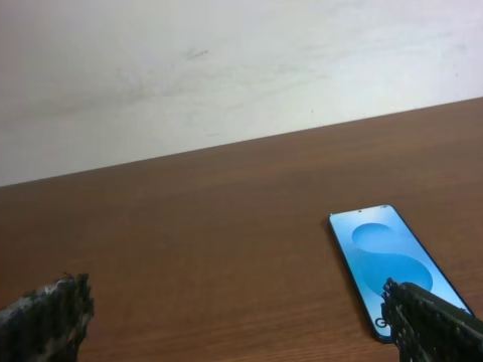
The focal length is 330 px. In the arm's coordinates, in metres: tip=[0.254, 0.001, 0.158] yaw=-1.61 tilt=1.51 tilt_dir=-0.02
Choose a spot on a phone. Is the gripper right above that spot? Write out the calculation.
Phone: pixel (382, 250)
Going straight down, the gripper lands: below the image
Gap right in the image ≈ 0.105 m
Gap up in the image ≈ 0.176 m
Image right, in the arm's axes = (cos(yaw), sin(yaw)) = (cos(-1.61), sin(-1.61)) = (-0.039, -0.999)
Image up, in the arm's axes = (-sin(yaw), cos(yaw)) = (0.999, -0.039)
Move = gap right × image right + gap up × image up = 0.105 × (-0.039, -0.999) + 0.176 × (0.999, -0.039) = (0.172, -0.112) m
Target = tip + move = (0.254, 0.001) + (0.172, -0.112) = (0.426, -0.111) m
Length of the move = √(0.172² + (-0.112)²) = 0.205 m
Lined up (within 0.02 m)? 0.205 ≥ 0.02, so no
